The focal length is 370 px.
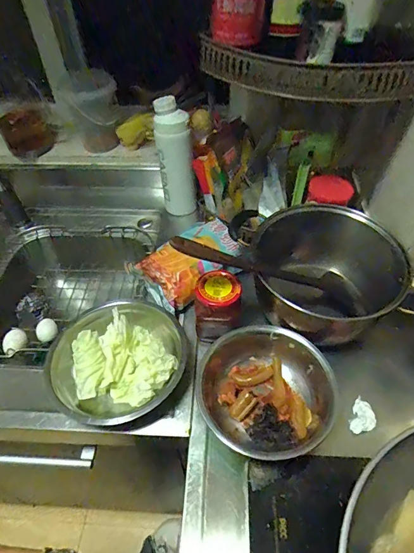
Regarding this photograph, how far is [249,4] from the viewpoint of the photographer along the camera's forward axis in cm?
51.5

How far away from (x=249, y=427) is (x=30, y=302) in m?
0.52

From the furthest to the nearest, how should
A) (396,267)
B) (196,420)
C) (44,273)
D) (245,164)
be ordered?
(44,273), (245,164), (396,267), (196,420)

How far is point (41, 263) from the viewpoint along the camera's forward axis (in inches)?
34.45

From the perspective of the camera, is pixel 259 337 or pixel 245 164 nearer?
pixel 259 337

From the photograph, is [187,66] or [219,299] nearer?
[219,299]

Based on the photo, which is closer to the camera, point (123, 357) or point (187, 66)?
point (123, 357)

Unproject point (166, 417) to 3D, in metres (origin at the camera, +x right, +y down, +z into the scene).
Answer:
(-0.059, 0.205, 0.536)

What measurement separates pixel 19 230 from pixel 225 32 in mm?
586

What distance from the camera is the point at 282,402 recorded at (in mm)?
535

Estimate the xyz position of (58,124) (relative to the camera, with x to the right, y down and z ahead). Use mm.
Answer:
(-334, -341, 828)

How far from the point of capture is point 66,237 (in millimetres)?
847

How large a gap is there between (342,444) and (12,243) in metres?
0.78

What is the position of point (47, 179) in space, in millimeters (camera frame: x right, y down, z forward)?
(-385, -233, 889)

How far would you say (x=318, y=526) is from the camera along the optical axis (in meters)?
0.43

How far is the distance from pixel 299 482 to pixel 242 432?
3.72 inches

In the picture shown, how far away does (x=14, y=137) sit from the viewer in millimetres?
924

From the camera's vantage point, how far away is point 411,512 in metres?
0.39

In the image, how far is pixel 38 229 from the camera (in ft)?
2.70

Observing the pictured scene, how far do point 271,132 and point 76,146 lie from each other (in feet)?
1.79

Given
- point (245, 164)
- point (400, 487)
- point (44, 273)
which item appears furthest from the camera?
point (44, 273)

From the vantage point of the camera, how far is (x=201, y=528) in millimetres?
442

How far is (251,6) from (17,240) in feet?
2.16
